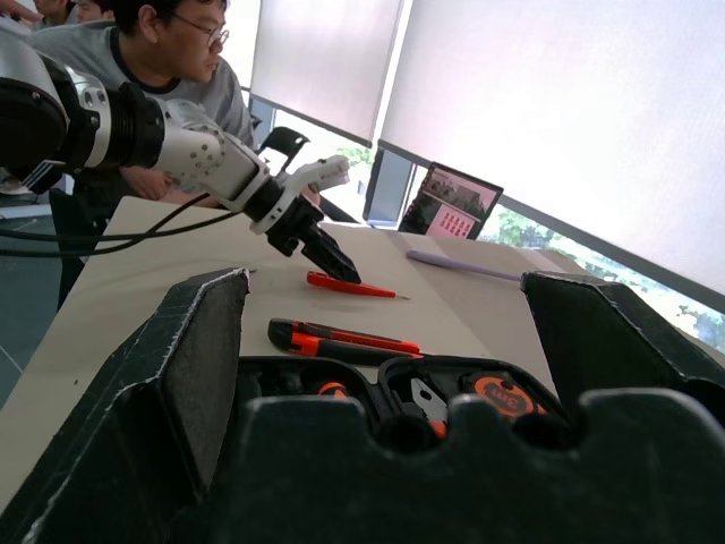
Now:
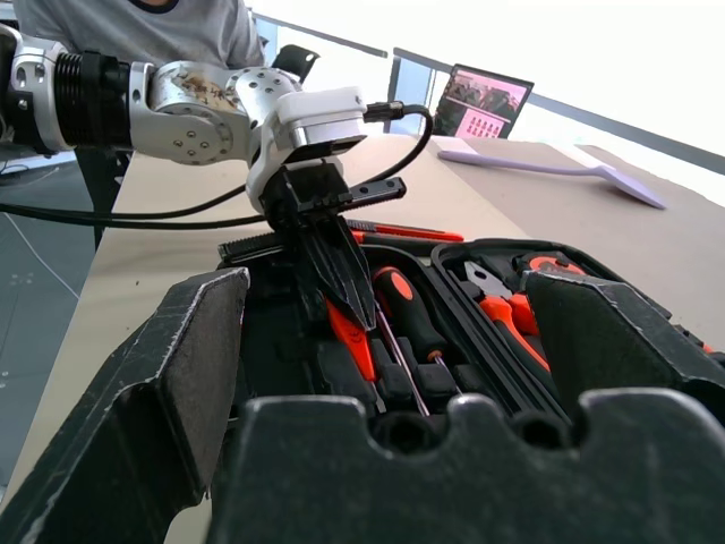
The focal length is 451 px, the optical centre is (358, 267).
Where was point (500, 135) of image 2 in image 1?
[469, 235]
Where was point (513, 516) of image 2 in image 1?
on the gripper
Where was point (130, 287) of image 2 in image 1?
[69, 389]
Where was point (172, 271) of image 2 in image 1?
hidden
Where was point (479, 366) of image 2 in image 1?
hidden
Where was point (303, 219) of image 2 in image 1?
moved
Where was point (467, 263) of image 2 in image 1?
[414, 381]
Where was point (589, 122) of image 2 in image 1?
[553, 228]
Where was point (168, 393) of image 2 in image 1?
on the gripper
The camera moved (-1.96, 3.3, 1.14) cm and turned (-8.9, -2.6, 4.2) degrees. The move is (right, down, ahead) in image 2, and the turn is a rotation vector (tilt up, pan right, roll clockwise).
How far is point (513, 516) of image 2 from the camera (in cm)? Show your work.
In image 1: it moves with the camera, so can't triangulate
Estimated depth ≈ 4.0 cm
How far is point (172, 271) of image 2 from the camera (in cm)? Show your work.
In image 1: hidden, so can't triangulate
Estimated depth ≈ 31.3 cm
